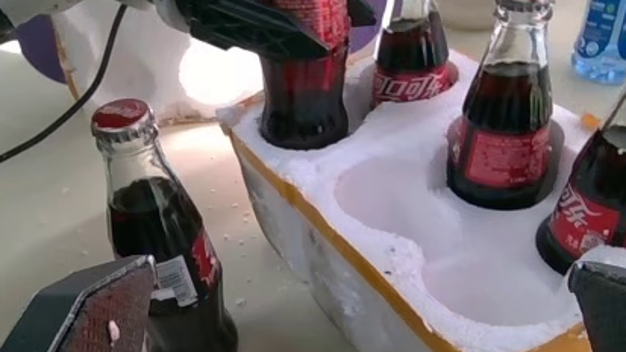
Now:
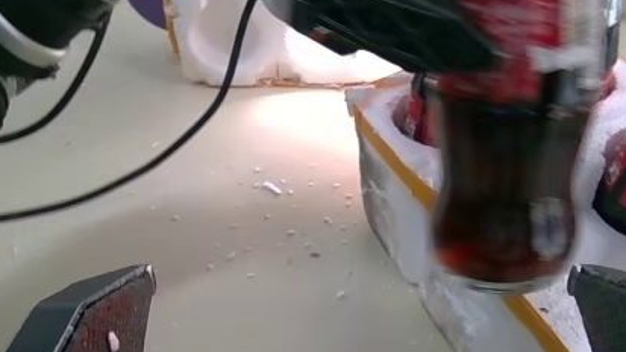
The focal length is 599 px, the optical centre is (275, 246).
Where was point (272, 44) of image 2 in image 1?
[167, 86]
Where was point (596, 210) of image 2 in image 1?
[450, 187]
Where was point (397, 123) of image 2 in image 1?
[263, 134]
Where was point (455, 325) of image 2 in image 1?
[337, 309]
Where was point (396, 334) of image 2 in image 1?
[293, 330]
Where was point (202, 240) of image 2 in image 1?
hidden
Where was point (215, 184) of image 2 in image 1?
hidden
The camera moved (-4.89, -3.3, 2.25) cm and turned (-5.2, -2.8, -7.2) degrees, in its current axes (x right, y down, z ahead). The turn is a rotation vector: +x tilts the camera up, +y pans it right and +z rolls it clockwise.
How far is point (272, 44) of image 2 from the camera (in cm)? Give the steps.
Match in image 1: (167, 86)
Lens distortion: small
Corrected for the turn = (167, 86) rotated by (5.2, 2.8, 7.2) degrees = (219, 17)
Disparity in x = 219 - 272 = -53 px
Pixels from centre = 219 - 275 = -56 px
Depth = (focal length · move right - pixels from centre · move ahead) / disparity = (599 · (-4.89) - (-56) · 2.25) / (-53) = (-2929.11 - (-126)) / (-53) = -2803.11 / (-53) = 52.9 cm
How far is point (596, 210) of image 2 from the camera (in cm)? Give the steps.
Match in image 1: (450, 187)
Lens distortion: small
Corrected for the turn = (450, 187) rotated by (5.2, 2.8, 7.2) degrees = (494, 155)
Disparity in x = 494 - 596 = -102 px
Pixels from centre = 494 - 275 = 219 px
Depth = (focal length · move right - pixels from centre · move ahead) / disparity = (599 · (-4.89) - 219 · 2.25) / (-102) = (-2929.11 - 492.75) / (-102) = -3421.86 / (-102) = 33.5 cm
